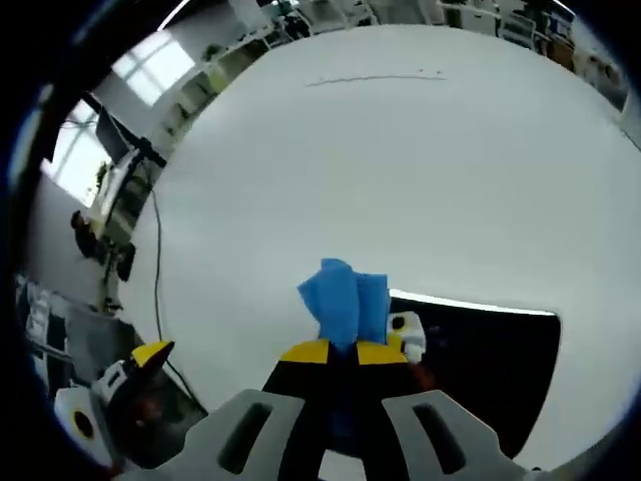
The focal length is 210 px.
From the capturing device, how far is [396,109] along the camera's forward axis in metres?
0.243

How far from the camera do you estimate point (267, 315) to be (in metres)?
0.194

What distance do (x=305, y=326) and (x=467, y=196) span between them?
0.649ft

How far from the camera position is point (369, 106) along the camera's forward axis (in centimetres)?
26.0

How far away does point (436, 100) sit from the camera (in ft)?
0.756

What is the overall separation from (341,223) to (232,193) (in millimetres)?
178

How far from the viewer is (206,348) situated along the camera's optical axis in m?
0.202

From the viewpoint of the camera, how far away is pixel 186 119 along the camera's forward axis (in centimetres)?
291.2

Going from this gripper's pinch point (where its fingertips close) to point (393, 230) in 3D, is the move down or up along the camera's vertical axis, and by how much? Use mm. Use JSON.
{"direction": "up", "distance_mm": 68}

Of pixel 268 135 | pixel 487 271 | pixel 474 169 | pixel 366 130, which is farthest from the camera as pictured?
pixel 268 135

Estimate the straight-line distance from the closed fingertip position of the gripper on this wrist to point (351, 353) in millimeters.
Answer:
31

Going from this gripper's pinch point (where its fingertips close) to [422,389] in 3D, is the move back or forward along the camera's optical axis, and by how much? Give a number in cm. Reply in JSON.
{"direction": "back", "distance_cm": 6.7}

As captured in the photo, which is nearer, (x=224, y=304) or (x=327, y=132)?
(x=224, y=304)

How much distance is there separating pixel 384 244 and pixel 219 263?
0.646 ft

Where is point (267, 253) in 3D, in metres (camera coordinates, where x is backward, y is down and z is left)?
(-0.220, 0.008, 0.069)

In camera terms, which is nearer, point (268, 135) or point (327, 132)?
point (327, 132)

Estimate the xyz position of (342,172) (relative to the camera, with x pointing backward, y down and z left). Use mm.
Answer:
(-228, -82, -11)

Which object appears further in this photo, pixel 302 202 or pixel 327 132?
pixel 327 132

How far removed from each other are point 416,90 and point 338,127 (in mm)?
151

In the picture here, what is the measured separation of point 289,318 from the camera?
0.187 meters

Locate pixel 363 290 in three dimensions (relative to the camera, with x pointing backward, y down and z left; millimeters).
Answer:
(-114, 25, -17)

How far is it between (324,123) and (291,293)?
9.37 inches

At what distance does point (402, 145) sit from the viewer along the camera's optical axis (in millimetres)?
217

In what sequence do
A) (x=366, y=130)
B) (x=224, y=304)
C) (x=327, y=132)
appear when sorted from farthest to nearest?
(x=327, y=132) > (x=366, y=130) > (x=224, y=304)

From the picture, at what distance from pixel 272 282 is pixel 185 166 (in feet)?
1.343

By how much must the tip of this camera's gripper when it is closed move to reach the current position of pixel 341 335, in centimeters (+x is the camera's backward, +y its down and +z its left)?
(2.7, -1.0, 0.7)

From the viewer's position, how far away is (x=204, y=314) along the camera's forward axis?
21.9 centimetres
